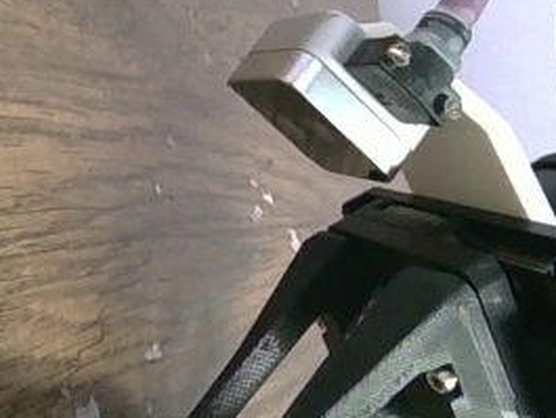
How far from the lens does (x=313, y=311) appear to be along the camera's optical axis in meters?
0.240

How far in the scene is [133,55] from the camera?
0.853ft

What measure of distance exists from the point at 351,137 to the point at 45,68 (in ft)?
0.263

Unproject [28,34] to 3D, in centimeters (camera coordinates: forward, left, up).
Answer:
(20.2, 6.3, 4.4)

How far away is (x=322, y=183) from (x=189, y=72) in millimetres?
164

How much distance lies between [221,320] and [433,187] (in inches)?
3.59

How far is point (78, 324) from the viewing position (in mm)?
199

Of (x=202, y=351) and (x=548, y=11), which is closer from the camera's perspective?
(x=202, y=351)

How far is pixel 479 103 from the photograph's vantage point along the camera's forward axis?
0.205m

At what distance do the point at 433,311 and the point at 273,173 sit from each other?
19.5cm

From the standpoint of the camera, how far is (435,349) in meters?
0.192

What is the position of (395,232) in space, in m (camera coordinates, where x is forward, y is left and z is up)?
(0.232, -0.032, -0.006)

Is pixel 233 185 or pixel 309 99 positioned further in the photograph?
pixel 233 185

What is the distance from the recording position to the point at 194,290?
26.8 cm

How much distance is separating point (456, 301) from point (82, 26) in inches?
4.98

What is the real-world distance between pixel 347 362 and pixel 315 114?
5.9cm

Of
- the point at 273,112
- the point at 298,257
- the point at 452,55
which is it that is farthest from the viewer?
the point at 298,257

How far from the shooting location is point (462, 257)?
205 millimetres

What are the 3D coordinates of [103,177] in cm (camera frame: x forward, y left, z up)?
(22.6, 4.9, 0.9)

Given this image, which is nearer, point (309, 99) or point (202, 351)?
point (309, 99)

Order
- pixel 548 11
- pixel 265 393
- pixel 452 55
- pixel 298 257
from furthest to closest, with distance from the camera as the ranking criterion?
pixel 548 11 → pixel 265 393 → pixel 298 257 → pixel 452 55

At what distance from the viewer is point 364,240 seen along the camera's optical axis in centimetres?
23.7

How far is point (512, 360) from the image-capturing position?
0.198 m
